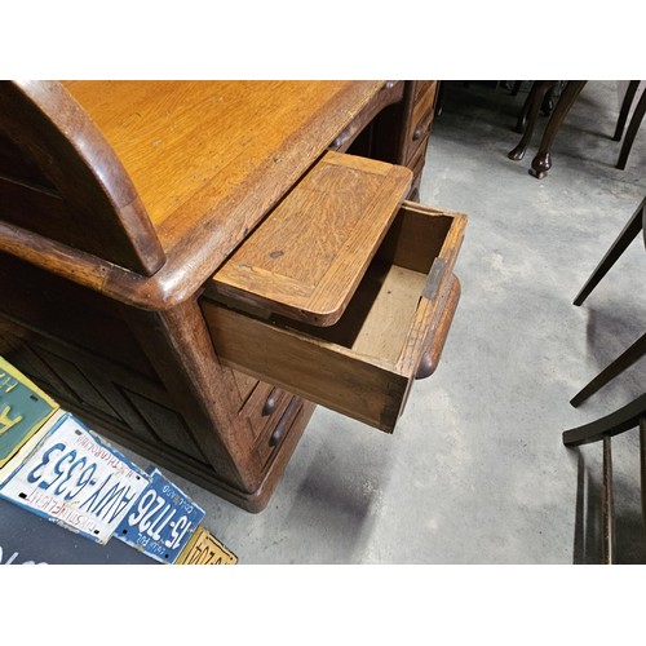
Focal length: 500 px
Give me the depth of the yellow license plate at 206,551. Answer in meters. Just the number.
Answer: 1.116
Give me the depth of point 560,417. Answer in meters. Just the number.
Answer: 1.553
Give me the depth of the license plate at 160,520. Answer in meters. Just the number.
Answer: 0.924
Give me the depth of point 257,291. Answer in meters. Just the number.
Answer: 0.678
Give me the depth of point 370,286. Answer in meters. Just the number.
Answer: 1.113
Give me the depth of point 293,297. Answer in meters. Just the number.
Answer: 0.666
